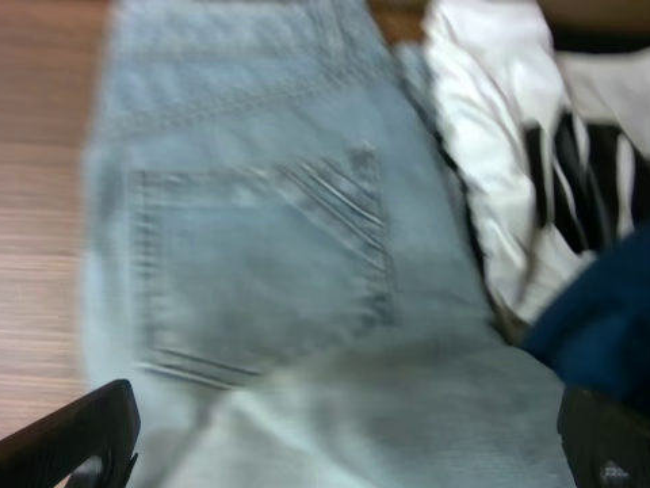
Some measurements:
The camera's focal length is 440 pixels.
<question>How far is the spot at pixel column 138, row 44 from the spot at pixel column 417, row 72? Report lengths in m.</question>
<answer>Approximately 0.173 meters</answer>
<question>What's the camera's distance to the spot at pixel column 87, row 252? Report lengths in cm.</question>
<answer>Approximately 25.0 centimeters</answer>
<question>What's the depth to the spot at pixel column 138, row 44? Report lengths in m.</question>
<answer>Approximately 0.279 meters</answer>
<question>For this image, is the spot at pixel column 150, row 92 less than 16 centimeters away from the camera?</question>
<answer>No</answer>
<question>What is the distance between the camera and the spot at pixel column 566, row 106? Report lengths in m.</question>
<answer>Approximately 0.228 meters</answer>
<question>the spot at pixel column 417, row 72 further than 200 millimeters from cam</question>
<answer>Yes</answer>
